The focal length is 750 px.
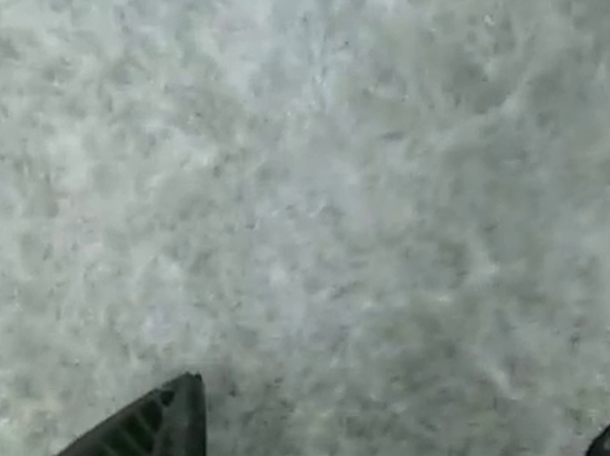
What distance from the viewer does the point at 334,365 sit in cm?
13.9

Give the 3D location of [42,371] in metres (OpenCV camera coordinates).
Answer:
(-0.045, 0.024, 0.125)

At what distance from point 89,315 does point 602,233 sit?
0.104 metres

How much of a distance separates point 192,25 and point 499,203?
6.8 centimetres

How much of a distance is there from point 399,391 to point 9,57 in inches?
3.63

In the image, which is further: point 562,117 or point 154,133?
point 562,117

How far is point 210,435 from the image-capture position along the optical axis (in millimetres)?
132

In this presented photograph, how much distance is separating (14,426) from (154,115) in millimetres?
59

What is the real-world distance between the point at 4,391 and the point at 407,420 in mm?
74

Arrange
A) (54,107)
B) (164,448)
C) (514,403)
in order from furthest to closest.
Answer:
1. (514,403)
2. (54,107)
3. (164,448)

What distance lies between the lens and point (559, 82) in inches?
6.20

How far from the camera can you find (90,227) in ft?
0.423

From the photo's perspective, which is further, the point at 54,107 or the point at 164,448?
the point at 54,107

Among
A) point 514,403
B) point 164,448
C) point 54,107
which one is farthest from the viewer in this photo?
point 514,403

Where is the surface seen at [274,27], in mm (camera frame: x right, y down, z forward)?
(-6, -37, 141)

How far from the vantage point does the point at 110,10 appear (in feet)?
0.437

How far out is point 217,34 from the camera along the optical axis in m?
0.138

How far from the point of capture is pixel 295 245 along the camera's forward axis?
0.456 ft

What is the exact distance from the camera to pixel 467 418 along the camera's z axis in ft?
0.479

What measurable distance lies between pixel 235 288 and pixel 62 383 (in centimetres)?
3.4

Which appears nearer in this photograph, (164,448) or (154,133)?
(164,448)

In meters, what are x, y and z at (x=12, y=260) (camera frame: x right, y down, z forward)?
(-0.049, 0.005, 0.125)

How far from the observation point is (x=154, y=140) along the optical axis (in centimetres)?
13.3
